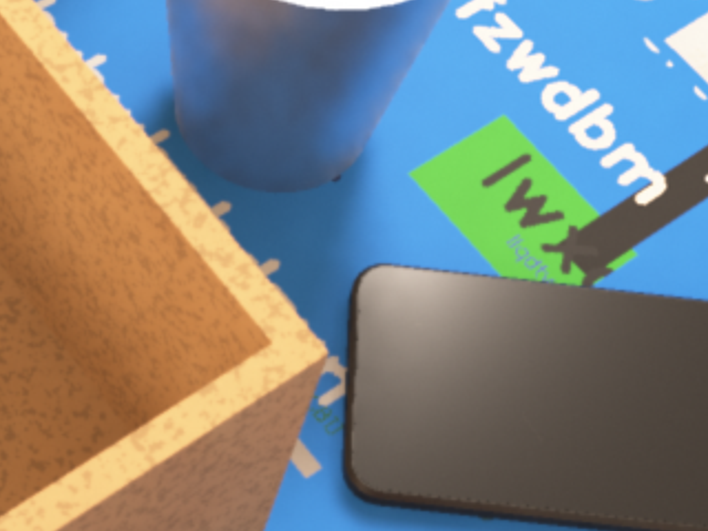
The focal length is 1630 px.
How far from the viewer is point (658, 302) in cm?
47.9

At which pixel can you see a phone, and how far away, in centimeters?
[616,412], 45.9 centimeters

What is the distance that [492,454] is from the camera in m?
0.446

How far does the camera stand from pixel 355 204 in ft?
1.602

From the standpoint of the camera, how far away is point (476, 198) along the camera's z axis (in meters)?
0.497

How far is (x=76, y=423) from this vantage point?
43.5cm
